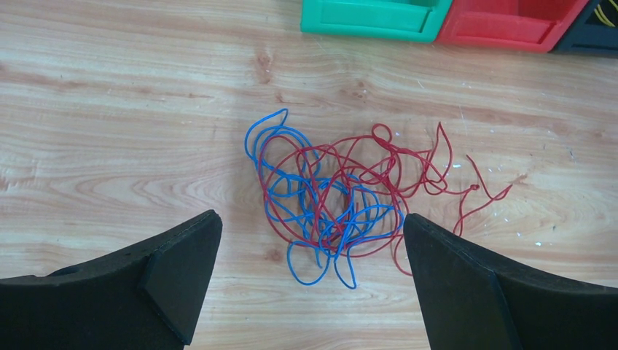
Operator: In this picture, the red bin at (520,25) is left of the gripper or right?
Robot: right
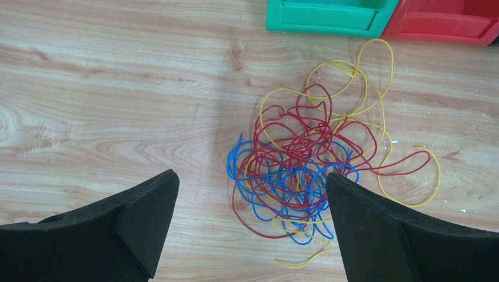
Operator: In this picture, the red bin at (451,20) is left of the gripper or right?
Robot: right
